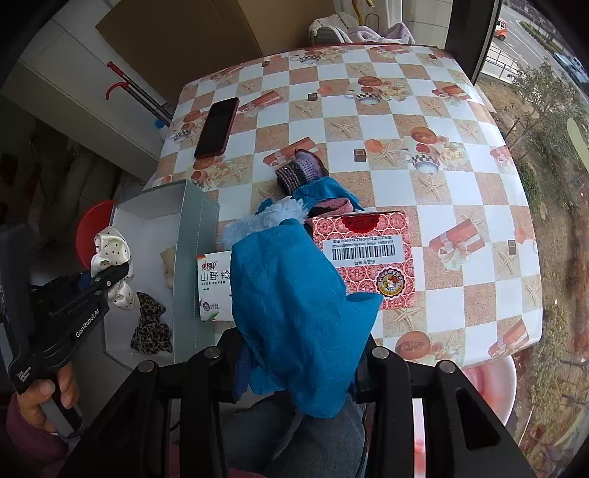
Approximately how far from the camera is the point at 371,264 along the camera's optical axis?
16.2 centimetres

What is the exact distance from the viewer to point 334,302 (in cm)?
8.2

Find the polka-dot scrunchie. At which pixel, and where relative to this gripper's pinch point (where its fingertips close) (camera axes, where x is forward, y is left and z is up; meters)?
(110, 250), offset (0.038, 0.183, 0.038)

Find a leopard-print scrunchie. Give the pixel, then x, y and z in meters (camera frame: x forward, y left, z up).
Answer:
[151,324], at (0.318, 0.250, -0.126)

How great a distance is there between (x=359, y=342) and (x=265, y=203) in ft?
0.874

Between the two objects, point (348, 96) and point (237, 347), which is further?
point (348, 96)

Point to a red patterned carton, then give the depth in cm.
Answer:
(372, 257), 16.2 cm

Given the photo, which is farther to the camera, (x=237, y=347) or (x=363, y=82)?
(x=363, y=82)

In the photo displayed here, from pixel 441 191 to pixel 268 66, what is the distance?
1.617 ft

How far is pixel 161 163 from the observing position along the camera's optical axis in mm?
440

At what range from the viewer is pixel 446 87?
0.323 m

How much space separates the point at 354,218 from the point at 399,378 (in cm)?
13.1

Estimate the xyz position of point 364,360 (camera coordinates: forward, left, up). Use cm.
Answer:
(7.9, -2.7, -4.3)

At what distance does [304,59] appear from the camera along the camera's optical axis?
407mm

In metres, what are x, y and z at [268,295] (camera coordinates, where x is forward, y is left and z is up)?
(0.087, 0.011, -0.017)

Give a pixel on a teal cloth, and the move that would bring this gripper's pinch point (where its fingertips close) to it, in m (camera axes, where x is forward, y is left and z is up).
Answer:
(294,305), offset (-0.048, 0.002, 0.017)

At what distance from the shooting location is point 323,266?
0.304 ft

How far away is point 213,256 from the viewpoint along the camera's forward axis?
0.953 feet

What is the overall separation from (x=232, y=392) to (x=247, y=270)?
0.162 ft

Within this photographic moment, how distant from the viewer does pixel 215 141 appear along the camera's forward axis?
401 millimetres

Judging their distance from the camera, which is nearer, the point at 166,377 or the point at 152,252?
the point at 166,377

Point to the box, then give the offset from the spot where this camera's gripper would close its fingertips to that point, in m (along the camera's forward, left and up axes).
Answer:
[194, 250], offset (0.173, 0.147, 0.038)
